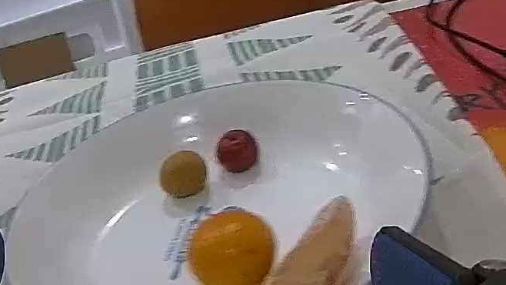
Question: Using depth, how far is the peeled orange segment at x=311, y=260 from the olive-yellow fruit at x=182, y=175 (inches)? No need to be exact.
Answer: 5 in

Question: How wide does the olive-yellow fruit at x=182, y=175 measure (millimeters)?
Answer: 28 mm

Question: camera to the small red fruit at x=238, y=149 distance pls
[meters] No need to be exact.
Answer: 0.33 m

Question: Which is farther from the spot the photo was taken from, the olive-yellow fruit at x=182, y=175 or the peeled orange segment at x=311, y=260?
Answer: The olive-yellow fruit

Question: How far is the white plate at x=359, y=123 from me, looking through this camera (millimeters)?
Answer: 300 mm

